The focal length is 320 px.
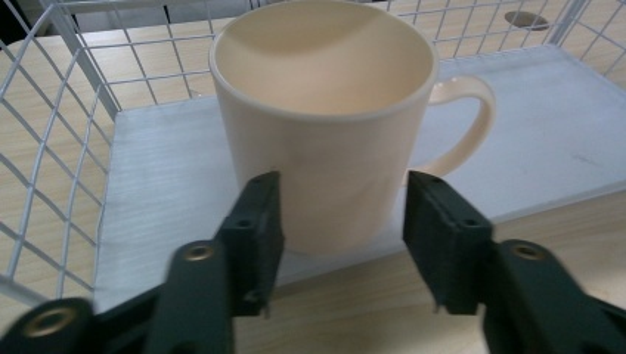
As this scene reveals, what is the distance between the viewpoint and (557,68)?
28.6 centimetres

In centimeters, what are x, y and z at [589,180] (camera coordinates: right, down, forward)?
(17.7, 0.3, 20.1)

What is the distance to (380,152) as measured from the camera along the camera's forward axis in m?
0.11

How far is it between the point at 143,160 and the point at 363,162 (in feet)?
0.50

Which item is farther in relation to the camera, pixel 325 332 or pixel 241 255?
pixel 325 332

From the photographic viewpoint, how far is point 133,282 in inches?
5.98

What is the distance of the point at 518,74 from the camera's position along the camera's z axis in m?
0.28

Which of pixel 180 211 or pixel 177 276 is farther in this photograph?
pixel 180 211

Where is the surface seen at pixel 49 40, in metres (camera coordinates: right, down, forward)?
(-0.256, -0.133, 0.309)

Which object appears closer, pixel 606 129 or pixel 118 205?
pixel 118 205

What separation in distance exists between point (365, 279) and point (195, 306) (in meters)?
0.13

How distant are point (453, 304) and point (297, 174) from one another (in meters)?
0.05

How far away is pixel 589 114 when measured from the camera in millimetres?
244

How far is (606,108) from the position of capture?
0.25 metres

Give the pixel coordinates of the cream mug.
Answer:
(325, 117)

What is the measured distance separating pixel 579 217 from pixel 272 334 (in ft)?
0.66

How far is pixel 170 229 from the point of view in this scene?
0.17 m

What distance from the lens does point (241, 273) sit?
7.5cm
